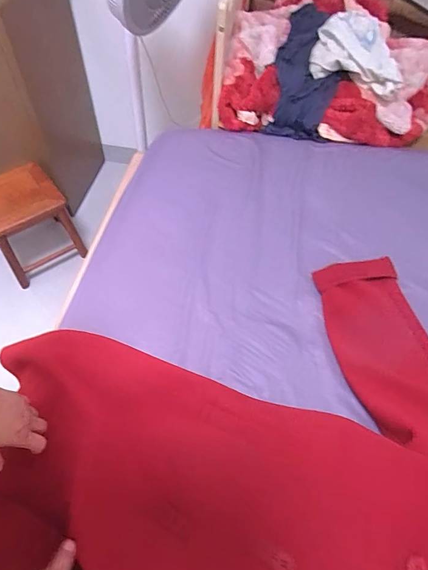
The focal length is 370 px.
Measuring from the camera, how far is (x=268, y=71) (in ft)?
2.967

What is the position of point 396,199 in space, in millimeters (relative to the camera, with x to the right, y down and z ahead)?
(351, -164, 775)

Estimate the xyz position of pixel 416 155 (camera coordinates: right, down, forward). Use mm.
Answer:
(430, -277, 866)

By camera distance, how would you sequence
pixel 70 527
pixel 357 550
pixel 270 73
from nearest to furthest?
pixel 357 550 → pixel 70 527 → pixel 270 73

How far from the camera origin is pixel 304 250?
28.25 inches

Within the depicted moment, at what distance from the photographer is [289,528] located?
0.414 meters

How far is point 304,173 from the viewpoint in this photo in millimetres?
807

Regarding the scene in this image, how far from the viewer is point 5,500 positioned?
472 millimetres

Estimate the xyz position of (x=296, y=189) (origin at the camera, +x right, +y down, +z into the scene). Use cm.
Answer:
(16.2, -19.1, 78.0)

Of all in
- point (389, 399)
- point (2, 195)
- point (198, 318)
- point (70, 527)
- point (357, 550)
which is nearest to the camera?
point (357, 550)

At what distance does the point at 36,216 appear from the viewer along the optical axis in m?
1.109

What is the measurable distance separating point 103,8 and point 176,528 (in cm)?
120.3

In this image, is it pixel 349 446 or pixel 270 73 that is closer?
pixel 349 446

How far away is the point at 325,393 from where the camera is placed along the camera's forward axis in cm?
58.1

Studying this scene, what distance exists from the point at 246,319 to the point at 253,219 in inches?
8.66

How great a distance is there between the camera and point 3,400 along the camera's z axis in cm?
44.6

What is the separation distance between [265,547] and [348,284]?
420mm

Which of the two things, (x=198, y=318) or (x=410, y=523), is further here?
(x=198, y=318)

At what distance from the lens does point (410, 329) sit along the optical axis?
0.605 metres

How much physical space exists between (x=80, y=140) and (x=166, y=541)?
1486mm

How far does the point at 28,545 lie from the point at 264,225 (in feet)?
2.081

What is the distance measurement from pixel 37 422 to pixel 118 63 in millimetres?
1100

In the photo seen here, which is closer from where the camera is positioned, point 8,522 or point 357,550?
point 357,550
